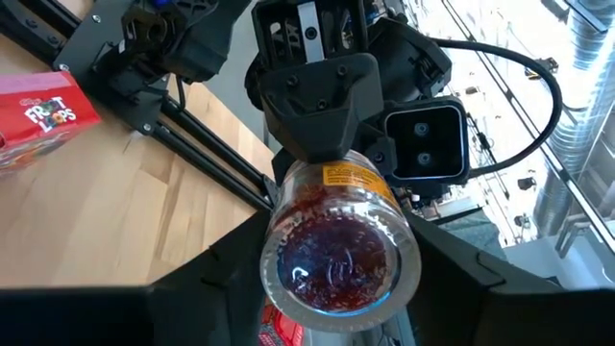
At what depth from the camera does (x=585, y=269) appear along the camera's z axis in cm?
317.4

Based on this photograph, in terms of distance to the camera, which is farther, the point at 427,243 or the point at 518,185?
the point at 518,185

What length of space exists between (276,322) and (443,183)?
325 mm

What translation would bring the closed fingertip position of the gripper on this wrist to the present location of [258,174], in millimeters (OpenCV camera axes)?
(-109, -11, 531)

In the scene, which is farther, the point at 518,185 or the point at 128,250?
the point at 518,185

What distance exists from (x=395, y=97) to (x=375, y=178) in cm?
16.5

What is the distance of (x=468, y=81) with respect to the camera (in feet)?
13.832

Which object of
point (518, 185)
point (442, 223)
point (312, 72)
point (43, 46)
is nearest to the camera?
point (312, 72)

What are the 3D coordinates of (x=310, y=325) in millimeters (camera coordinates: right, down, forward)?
(1, 40, 81)

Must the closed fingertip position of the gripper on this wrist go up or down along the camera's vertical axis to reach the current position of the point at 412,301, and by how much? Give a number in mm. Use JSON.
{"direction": "down", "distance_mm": 18}

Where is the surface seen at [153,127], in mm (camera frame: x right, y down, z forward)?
(-205, -58, 416)

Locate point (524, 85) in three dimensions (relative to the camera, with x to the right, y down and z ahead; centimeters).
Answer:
(254.3, -100.0, 361.2)

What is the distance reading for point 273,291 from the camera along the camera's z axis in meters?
0.079

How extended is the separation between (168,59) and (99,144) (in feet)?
0.453

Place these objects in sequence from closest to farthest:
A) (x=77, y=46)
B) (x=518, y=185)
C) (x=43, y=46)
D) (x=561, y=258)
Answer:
(x=43, y=46), (x=77, y=46), (x=561, y=258), (x=518, y=185)

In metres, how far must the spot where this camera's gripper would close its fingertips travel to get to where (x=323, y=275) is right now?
0.033

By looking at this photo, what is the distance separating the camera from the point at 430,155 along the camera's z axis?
18.6 cm

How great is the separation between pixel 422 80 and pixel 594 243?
417.9 cm

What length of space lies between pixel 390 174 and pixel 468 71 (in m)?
4.766

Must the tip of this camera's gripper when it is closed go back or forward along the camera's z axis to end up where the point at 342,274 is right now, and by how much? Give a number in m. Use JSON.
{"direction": "back", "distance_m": 0.032}

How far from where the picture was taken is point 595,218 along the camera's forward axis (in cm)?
283.8

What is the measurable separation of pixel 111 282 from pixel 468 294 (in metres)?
0.362

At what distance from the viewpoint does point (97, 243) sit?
323 millimetres

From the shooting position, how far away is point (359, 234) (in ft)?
0.244

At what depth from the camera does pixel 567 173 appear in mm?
3125

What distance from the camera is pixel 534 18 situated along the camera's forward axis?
3.181m

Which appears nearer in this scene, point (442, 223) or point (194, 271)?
point (194, 271)
